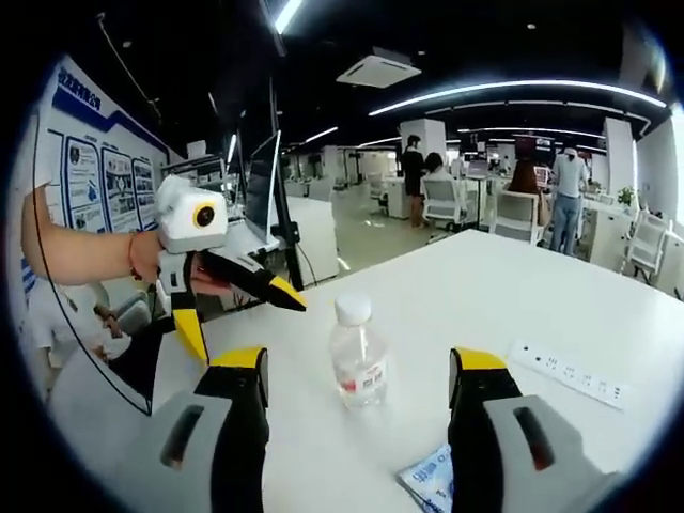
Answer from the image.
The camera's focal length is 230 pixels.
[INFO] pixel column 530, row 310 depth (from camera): 14.5 inches.
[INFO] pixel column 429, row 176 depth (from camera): 100.3 inches.
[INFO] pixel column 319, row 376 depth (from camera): 12.0 inches.
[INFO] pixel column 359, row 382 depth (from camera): 7.8 inches.
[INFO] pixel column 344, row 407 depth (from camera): 9.8 inches.
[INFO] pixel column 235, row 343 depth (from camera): 14.7 inches.
